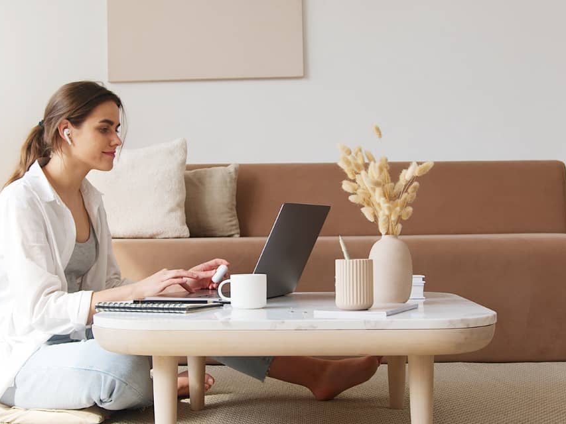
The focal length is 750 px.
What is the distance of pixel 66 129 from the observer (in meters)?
2.00

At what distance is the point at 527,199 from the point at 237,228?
134cm

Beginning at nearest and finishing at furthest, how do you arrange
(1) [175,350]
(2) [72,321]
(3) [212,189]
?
(1) [175,350], (2) [72,321], (3) [212,189]

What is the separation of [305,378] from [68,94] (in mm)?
1013

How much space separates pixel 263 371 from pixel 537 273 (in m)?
1.37

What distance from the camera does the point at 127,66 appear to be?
12.2 feet

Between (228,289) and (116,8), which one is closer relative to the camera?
(228,289)

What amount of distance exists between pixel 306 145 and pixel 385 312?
2352 mm

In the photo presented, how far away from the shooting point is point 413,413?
146cm

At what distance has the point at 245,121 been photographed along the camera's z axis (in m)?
3.73

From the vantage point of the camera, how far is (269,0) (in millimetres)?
3703

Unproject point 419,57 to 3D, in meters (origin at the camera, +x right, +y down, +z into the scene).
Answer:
(0.67, -0.76, 3.72)

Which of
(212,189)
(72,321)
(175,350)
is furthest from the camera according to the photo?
(212,189)

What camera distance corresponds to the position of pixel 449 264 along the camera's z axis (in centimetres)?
281

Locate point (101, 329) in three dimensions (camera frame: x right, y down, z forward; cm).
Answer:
(-34, 22, 142)

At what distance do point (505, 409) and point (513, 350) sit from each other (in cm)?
72

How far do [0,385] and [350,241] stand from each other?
56.1 inches

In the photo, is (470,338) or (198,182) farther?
(198,182)

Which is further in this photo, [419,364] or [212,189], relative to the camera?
[212,189]

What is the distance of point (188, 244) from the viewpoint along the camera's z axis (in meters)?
2.82

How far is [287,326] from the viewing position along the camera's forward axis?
1.36 meters

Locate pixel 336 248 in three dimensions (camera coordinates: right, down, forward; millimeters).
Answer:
(199, 134, 2803)

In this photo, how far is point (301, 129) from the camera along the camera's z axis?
12.2ft
